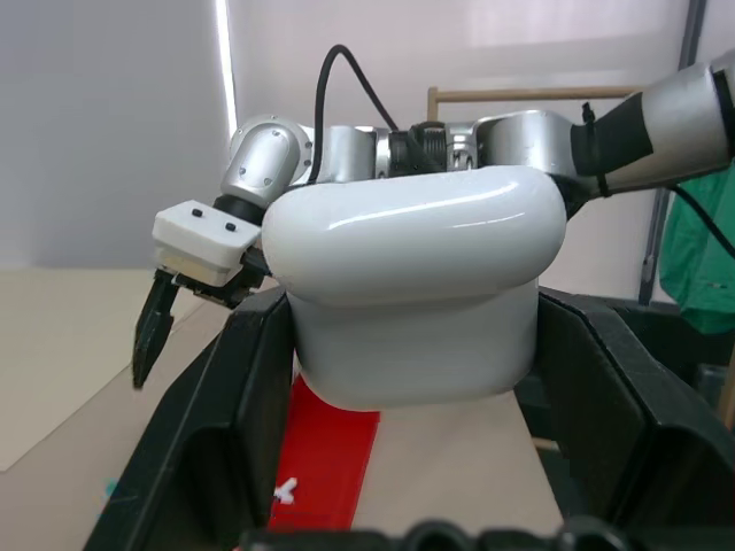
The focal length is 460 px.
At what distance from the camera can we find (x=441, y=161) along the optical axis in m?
0.334

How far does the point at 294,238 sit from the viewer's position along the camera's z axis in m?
0.076

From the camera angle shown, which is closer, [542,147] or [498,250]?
[498,250]

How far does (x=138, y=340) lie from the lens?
290 mm

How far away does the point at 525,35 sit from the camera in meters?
0.894

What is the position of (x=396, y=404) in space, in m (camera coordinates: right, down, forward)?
(0.006, 0.027, 0.096)

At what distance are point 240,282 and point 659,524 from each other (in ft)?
0.885

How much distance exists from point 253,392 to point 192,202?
0.249 metres

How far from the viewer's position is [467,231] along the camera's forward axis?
7.3 cm

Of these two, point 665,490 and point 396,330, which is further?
point 396,330

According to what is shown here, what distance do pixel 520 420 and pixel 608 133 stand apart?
8.65 inches

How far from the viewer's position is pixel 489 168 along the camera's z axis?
0.083 m

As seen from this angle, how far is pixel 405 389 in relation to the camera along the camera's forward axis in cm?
9.3

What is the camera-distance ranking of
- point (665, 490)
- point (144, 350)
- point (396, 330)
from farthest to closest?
point (144, 350), point (396, 330), point (665, 490)

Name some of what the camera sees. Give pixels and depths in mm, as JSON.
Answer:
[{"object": "case", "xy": [414, 277], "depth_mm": 76}]

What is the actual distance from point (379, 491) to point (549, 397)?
231 mm

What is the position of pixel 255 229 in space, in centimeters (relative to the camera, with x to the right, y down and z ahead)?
(-7.2, -3.0, 29.0)

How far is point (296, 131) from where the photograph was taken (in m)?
0.338
